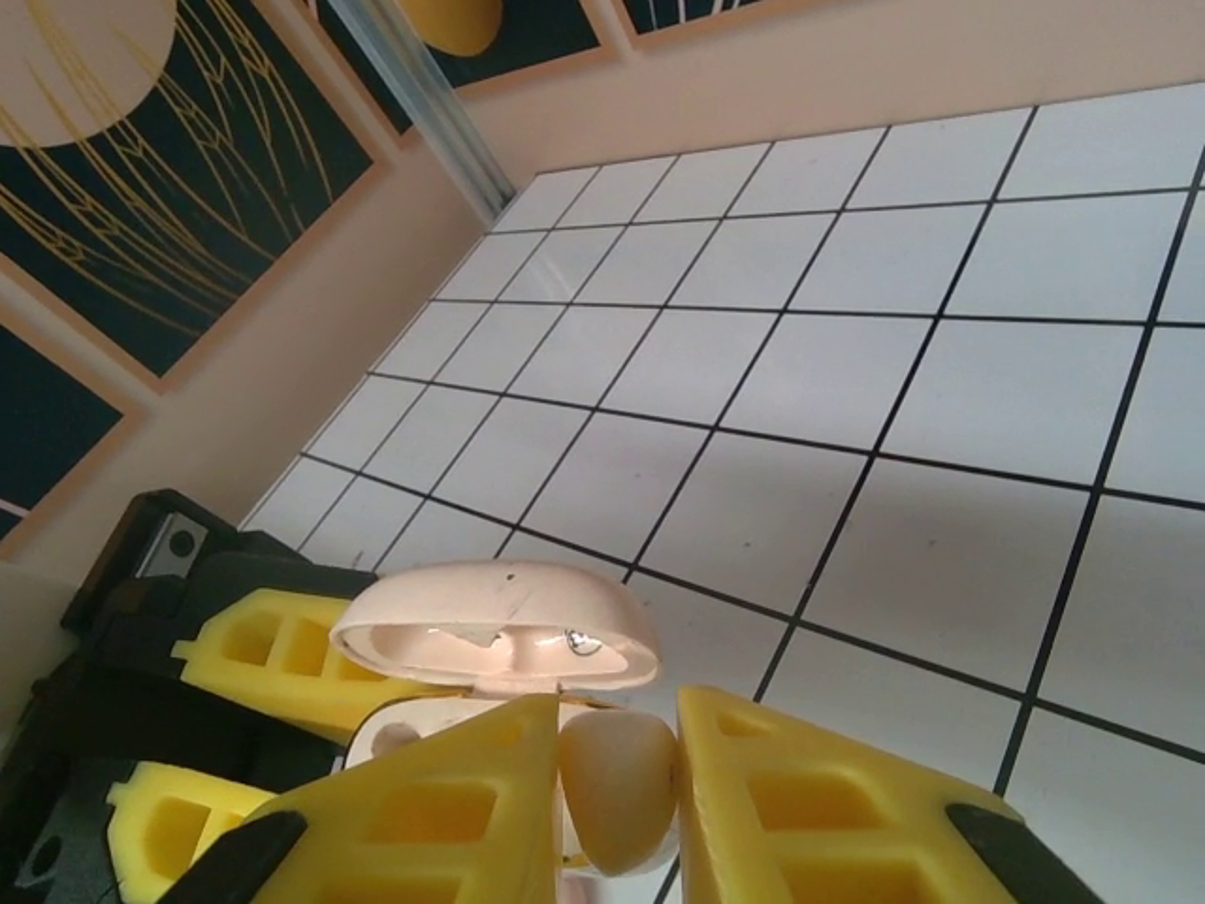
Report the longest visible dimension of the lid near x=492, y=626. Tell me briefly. A ruler laid along the lid near x=492, y=626 would read about 4.8 cm.
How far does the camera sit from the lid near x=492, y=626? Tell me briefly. Seen from the camera, the lid near x=492, y=626 lies at a depth of 10.4 cm.
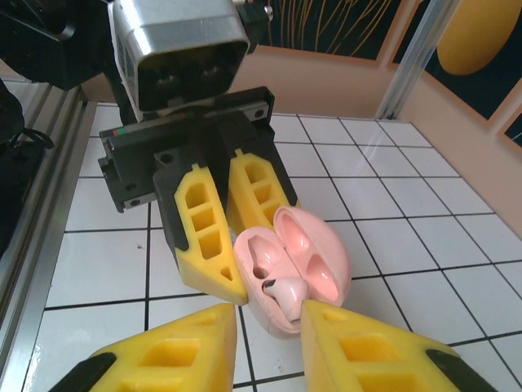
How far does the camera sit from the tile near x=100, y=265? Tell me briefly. Seen from the camera, the tile near x=100, y=265 lies at a depth of 36.7 cm.
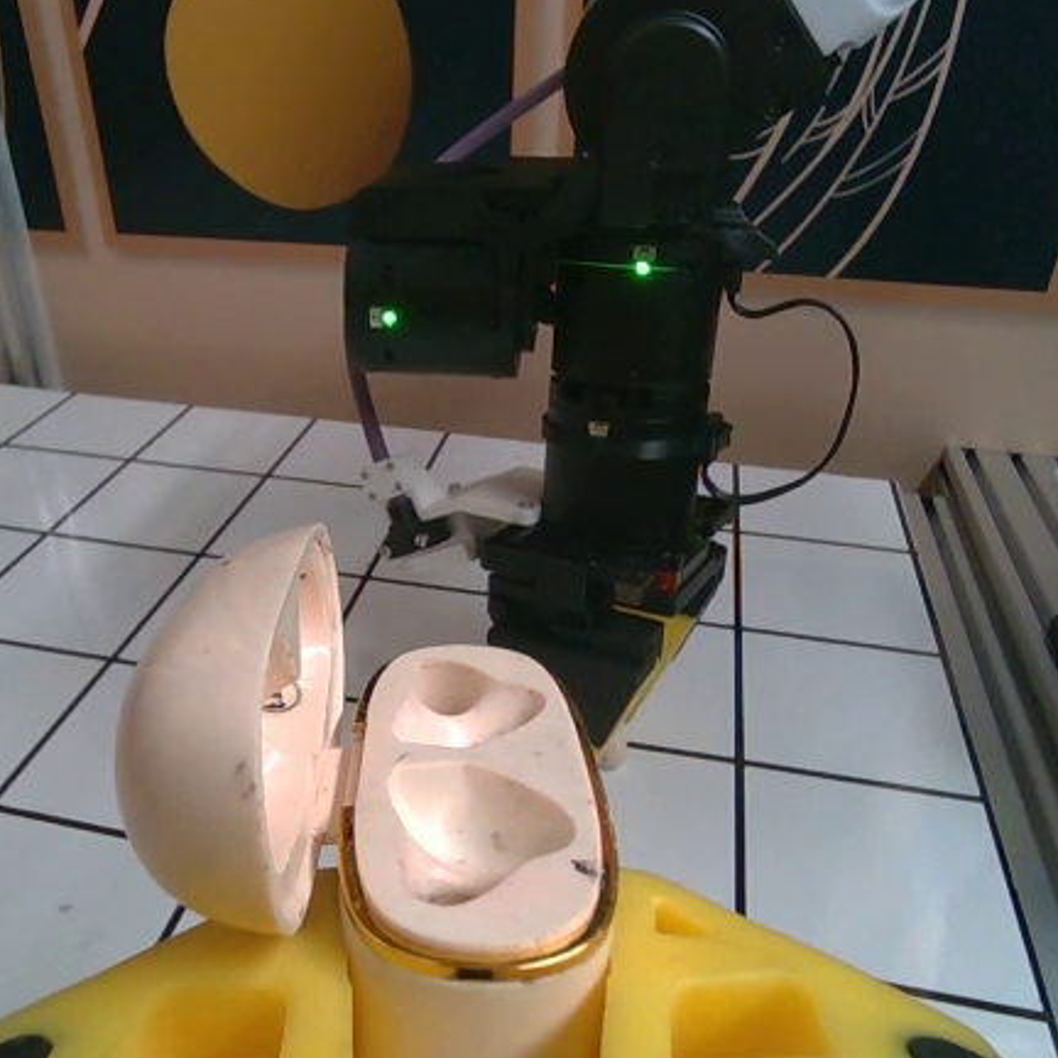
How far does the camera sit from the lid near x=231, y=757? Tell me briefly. Seen from the camera, the lid near x=231, y=757 lies at a depth of 7.0 cm.
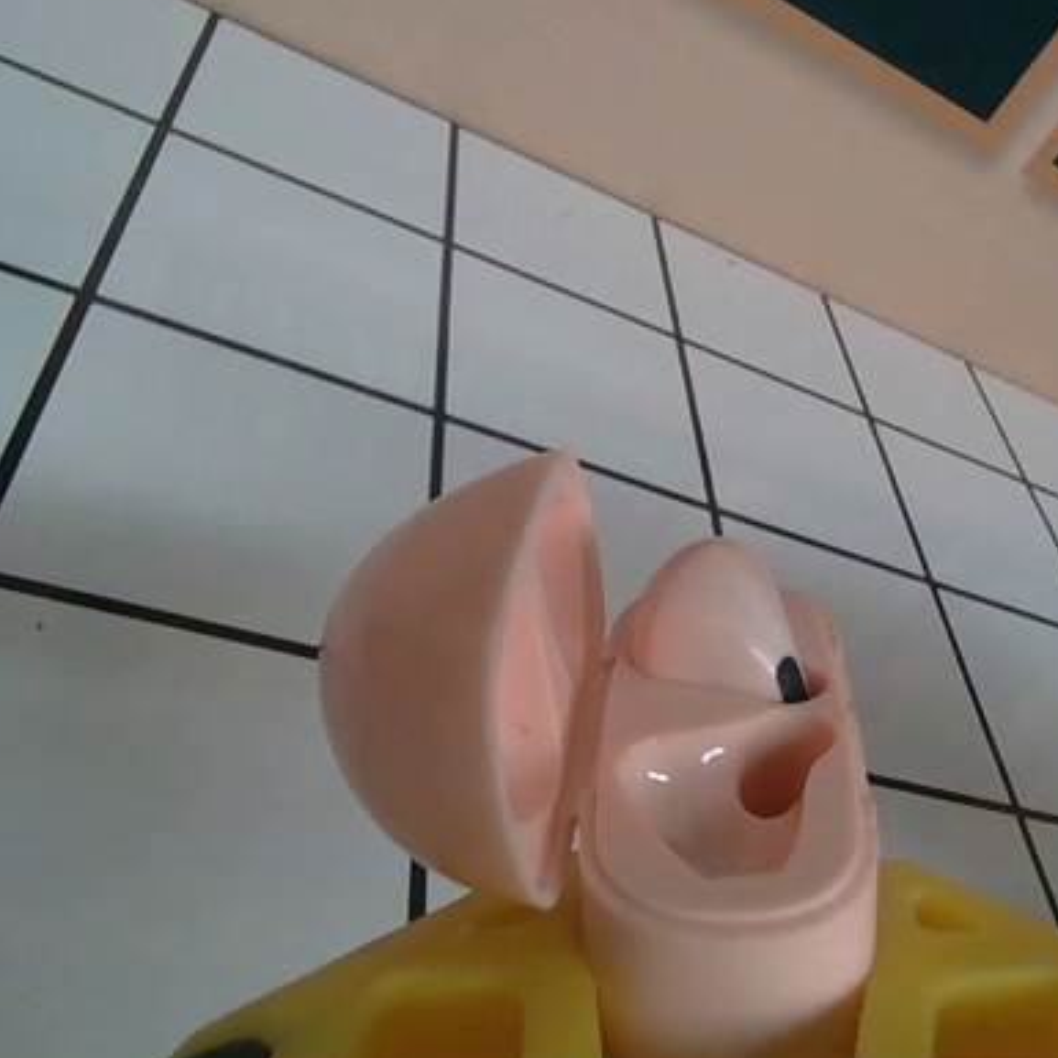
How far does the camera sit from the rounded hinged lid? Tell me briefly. Seen from the camera, the rounded hinged lid lies at a depth of 6.9 cm.
